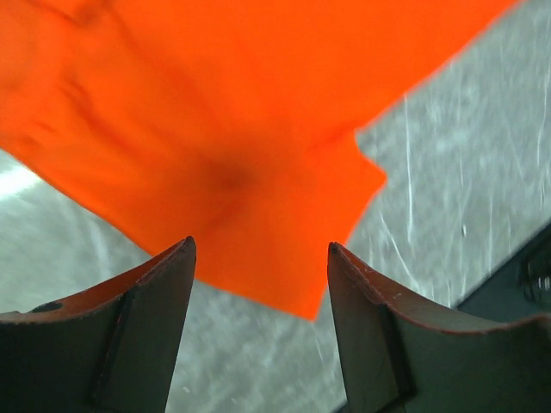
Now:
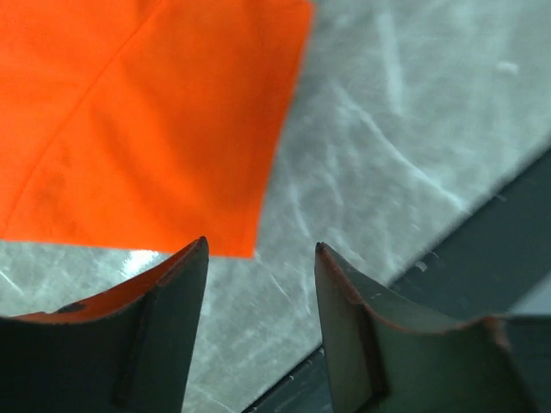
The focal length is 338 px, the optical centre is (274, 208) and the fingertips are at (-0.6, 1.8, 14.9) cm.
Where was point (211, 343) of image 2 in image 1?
[260, 394]
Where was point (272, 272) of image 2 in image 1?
[318, 337]
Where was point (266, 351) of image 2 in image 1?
[296, 410]
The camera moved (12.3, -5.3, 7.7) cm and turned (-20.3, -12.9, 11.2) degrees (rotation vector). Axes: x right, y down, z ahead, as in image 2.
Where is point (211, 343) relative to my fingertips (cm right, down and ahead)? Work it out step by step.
Match in image 1: (260, 394)
Lens distortion: small
With the camera's turn undone = (260, 394) rotated by (20.3, 12.9, -11.2) degrees = (357, 254)
Parallax in x = 357 − 211 = 146 px
Pixels from centre = 357 − 274 = 83 px
Depth = (focal length × move right − pixels from centre × move ahead) / parallax = (338 × 12.3 − 83 × 7.7) / 146 = (4157.4 − 639.1) / 146 = 3518.3 / 146 = 24.1 cm
Right of the camera = (x − centre x) × depth / focal length = (211 − 274) × 24.1 / 338 = -4.5 cm
Down from the camera = (y − centre y) × depth / focal length = (343 − 208) × 24.1 / 338 = 9.6 cm
Offset = (right, down, depth) − fingertips = (-4.5, 9.6, 24.1) − (-0.6, 1.8, 14.9) = (-3.9, 7.8, 9.2) cm
Would the fingertips close on that exact spot? no
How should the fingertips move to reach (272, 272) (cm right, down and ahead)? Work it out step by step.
Match in image 1: (318, 337)
Lens distortion: small
With the camera's turn undone = (318, 337) rotated by (20.3, 12.9, -11.2) degrees = (407, 197)
Parallax in x = 407 − 272 = 135 px
Pixels from centre = 407 − 274 = 133 px
Depth = (focal length × move right − pixels from centre × move ahead) / parallax = (338 × 12.3 − 133 × 7.7) / 135 = (4157.4 − 1024.1) / 135 = 3133.3 / 135 = 23.2 cm
Right of the camera = (x − centre x) × depth / focal length = (272 − 274) × 23.2 / 338 = -0.1 cm
Down from the camera = (y − centre y) × depth / focal length = (272 − 208) × 23.2 / 338 = 4.4 cm
Offset = (right, down, depth) − fingertips = (-0.1, 4.4, 23.2) − (-0.6, 1.8, 14.9) = (0.5, 2.6, 8.3) cm
Would the fingertips close on that exact spot? no
